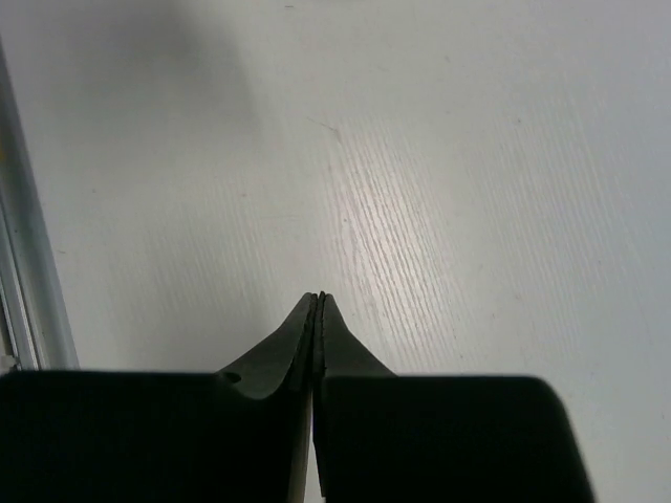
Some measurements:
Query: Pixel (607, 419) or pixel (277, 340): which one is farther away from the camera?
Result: pixel (607, 419)
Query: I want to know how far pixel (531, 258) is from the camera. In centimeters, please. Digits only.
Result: 29.1
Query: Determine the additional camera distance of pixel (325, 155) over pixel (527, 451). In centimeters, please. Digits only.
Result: 26.0
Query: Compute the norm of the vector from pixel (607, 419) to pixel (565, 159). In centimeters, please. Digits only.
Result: 18.7
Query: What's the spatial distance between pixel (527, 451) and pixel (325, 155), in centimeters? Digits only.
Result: 27.4
